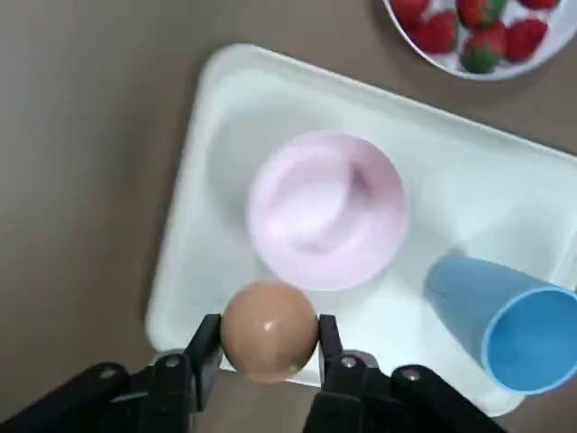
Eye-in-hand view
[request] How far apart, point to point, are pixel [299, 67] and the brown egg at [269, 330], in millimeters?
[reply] 204 millimeters
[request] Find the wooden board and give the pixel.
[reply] not in view
